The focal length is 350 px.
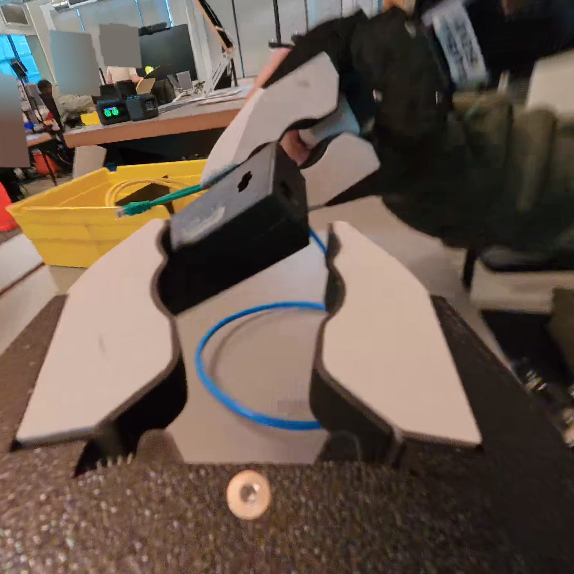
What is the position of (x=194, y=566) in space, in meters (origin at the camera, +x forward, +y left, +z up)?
(0.045, 0.012, -0.033)

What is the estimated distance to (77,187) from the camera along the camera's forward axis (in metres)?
0.561

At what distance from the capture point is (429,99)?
197 millimetres

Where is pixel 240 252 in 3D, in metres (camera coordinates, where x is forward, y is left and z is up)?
(0.121, 0.017, 0.013)

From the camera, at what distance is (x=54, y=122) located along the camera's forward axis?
3315 millimetres

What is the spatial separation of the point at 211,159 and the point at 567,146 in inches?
11.07

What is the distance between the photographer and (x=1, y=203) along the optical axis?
2.706m

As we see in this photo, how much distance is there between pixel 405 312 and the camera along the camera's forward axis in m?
0.089

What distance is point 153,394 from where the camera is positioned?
67mm

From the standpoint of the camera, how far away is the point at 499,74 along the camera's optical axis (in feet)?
0.550

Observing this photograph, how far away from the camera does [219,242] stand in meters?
0.117

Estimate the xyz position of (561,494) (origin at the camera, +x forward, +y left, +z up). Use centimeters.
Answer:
(6.1, -4.0, -3.0)

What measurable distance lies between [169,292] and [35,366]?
0.062 m

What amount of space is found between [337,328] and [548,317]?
372 millimetres

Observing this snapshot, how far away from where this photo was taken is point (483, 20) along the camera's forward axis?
15.6 cm
